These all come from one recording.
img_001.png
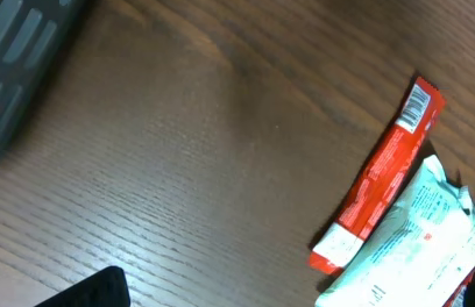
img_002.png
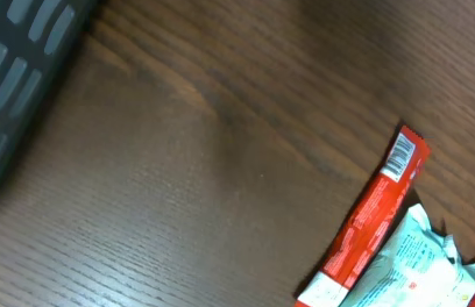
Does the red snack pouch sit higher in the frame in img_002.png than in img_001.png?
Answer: no
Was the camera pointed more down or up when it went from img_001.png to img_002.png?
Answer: up
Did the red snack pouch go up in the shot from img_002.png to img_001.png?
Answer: yes
